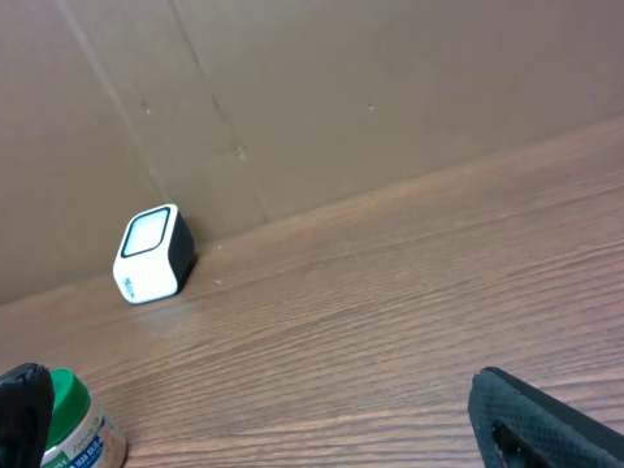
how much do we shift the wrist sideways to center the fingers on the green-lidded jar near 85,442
13.9 centimeters to the left

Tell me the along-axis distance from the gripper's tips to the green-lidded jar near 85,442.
Roughly 14.5 centimeters

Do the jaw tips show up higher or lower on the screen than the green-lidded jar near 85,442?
Higher

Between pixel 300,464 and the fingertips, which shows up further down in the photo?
Pixel 300,464

